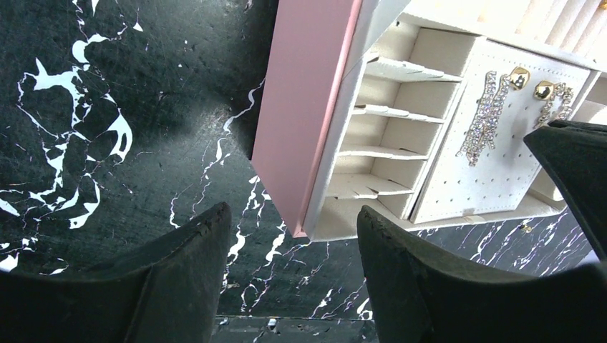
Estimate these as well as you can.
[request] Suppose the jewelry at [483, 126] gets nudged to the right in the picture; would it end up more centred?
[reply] No
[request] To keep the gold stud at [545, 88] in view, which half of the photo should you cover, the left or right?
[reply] Left
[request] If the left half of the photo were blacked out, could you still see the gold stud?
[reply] Yes
